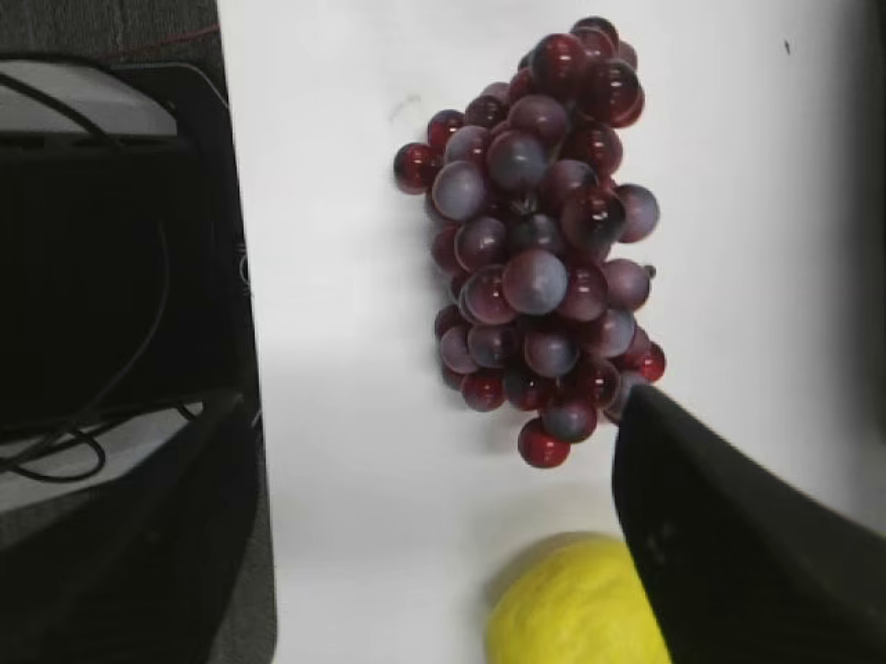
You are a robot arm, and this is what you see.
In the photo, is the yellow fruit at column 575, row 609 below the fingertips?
Yes.
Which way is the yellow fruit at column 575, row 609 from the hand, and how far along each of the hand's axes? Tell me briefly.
The move is 0.048 m right, 0.122 m down and 0.072 m forward.
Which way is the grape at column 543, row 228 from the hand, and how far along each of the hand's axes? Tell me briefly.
The move is 0.033 m right, 0.010 m up and 0.094 m forward.
